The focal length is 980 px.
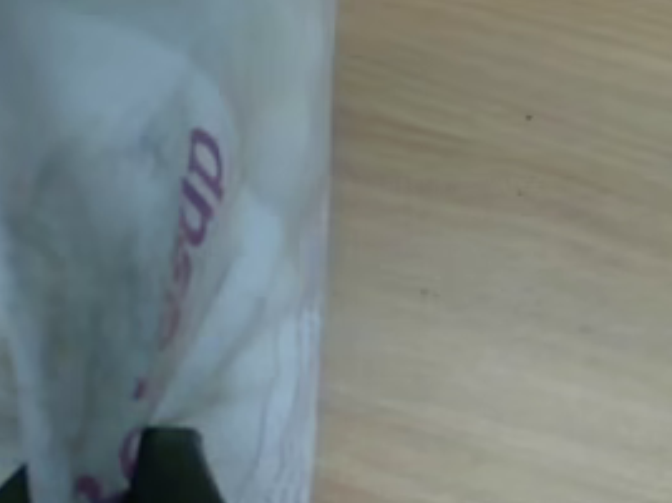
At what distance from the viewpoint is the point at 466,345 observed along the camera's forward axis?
0.20 m

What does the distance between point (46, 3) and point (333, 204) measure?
98mm

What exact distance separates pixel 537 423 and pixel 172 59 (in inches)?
4.06

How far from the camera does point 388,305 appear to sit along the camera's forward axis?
0.20 metres

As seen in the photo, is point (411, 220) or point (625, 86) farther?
point (625, 86)

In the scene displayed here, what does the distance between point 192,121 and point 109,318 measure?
0.03 m

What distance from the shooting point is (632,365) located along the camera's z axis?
0.20 m

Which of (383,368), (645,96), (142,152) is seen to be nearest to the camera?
(142,152)

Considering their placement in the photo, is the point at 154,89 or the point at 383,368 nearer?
the point at 154,89

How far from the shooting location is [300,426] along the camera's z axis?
174 millimetres

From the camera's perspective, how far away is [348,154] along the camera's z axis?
0.711ft

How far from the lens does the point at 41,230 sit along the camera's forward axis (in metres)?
0.11

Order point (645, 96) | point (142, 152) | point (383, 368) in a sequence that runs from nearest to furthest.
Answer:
point (142, 152), point (383, 368), point (645, 96)

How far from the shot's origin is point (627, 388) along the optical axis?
0.20m

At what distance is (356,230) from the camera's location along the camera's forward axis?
20.7cm

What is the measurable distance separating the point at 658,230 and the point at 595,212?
14mm

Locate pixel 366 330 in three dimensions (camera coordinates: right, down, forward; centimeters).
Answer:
(0.6, 1.6, 19.6)

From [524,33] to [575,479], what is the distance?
109mm

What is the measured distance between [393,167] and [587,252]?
44 mm

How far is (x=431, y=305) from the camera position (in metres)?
0.20

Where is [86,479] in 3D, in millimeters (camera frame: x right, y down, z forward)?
(-29, 26, 110)

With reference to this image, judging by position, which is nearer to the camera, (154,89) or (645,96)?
(154,89)

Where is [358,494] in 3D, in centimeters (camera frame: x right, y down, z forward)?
(0.4, 4.5, 17.9)
